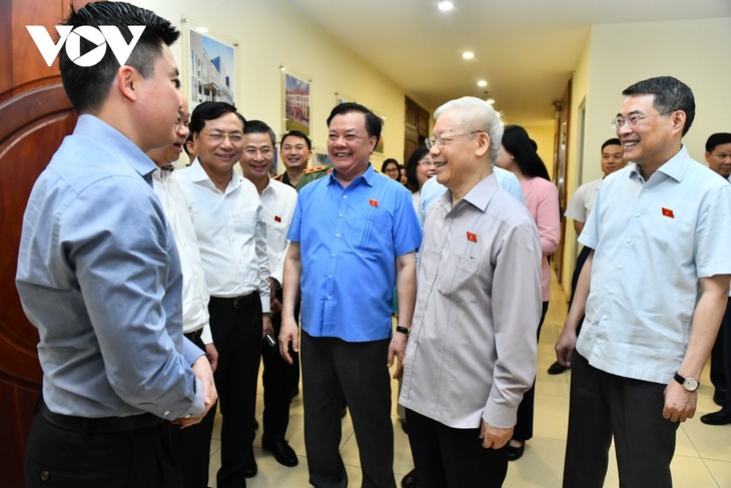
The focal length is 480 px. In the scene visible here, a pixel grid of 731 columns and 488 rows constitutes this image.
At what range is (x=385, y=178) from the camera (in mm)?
2117

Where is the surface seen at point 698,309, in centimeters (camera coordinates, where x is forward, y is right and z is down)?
(146, 101, 20)

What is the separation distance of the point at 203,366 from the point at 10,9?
1.47m

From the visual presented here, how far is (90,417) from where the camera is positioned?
99cm

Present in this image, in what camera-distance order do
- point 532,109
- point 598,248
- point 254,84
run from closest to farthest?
1. point 598,248
2. point 254,84
3. point 532,109

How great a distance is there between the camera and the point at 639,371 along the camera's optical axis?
4.98ft

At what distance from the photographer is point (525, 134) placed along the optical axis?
9.22 feet

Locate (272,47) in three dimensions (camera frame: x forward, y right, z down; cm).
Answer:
(454, -87, -184)

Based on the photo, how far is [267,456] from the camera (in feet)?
8.66

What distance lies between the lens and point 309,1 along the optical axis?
479 cm

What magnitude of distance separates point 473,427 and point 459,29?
5.26 metres

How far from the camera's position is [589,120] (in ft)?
18.1

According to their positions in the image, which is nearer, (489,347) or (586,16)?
(489,347)

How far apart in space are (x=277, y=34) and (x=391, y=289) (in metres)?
3.52

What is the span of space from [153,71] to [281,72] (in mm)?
3962

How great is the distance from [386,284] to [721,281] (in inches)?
44.5

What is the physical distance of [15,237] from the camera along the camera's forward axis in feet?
5.72

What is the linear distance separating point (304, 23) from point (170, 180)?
3962 mm

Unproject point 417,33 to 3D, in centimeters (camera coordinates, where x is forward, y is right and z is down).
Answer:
(581, 62, -252)

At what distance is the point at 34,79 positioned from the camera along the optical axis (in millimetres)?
1772

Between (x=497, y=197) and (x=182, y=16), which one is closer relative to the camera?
(x=497, y=197)

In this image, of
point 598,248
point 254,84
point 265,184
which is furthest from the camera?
point 254,84
